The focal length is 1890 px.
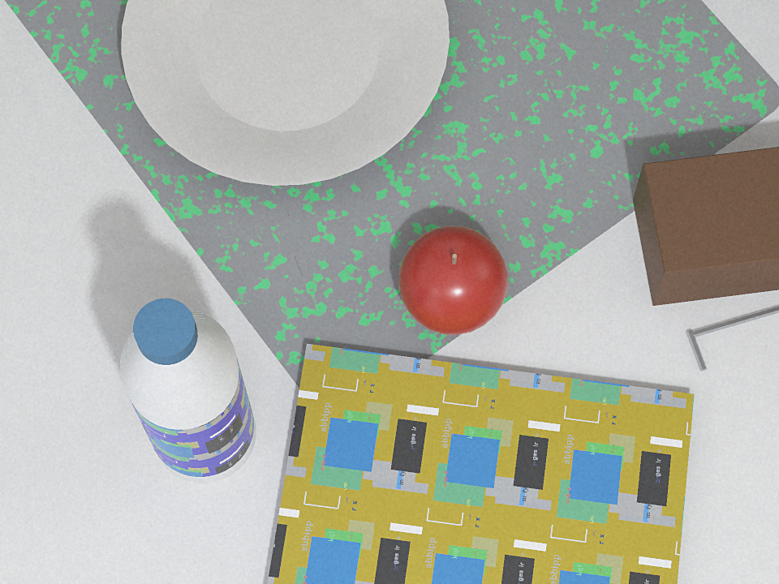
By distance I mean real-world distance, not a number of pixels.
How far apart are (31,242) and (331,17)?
23.2cm

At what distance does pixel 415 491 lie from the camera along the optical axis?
1.06 metres

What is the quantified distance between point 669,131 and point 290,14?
0.804 ft

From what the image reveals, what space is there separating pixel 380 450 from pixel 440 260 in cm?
11.3

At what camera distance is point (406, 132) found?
113.1 cm

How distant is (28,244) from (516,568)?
0.35 m

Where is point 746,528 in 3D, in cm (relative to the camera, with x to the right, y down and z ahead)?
(20.1, 13.4, 106.8)

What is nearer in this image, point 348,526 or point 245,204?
point 348,526

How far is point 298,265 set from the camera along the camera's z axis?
3.690ft

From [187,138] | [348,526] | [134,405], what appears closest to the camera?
[134,405]

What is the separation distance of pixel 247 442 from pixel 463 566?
0.14 metres

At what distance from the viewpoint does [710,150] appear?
1.15 metres

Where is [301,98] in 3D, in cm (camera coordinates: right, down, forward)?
(-5.4, -11.9, 115.8)

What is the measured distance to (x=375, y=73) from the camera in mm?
1163

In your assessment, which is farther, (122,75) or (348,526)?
(122,75)

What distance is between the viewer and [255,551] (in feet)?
3.50

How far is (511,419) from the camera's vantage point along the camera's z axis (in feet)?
3.54

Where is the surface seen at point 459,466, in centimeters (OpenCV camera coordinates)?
(4.0, 9.9, 106.9)

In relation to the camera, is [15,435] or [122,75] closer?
[15,435]

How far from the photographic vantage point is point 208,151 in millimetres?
1133

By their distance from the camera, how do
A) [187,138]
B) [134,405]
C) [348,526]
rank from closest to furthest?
[134,405], [348,526], [187,138]

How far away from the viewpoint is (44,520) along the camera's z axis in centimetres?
107.4

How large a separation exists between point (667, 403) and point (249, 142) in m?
0.29
